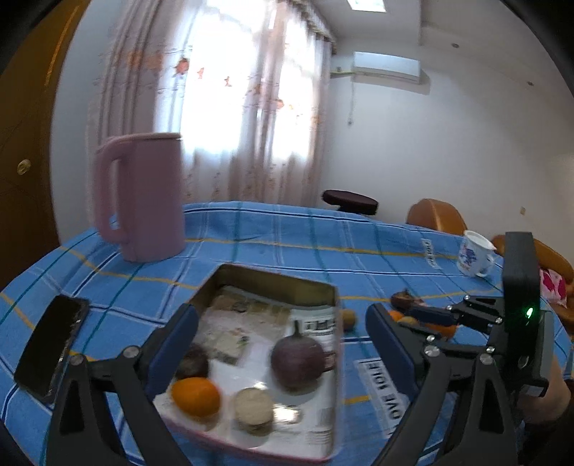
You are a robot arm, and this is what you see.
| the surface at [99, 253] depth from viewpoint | 292 millimetres |
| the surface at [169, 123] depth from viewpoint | 820 millimetres |
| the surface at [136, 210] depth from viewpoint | 289 millimetres |
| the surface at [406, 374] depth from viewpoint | 64 millimetres |
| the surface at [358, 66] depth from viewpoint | 1811 millimetres |
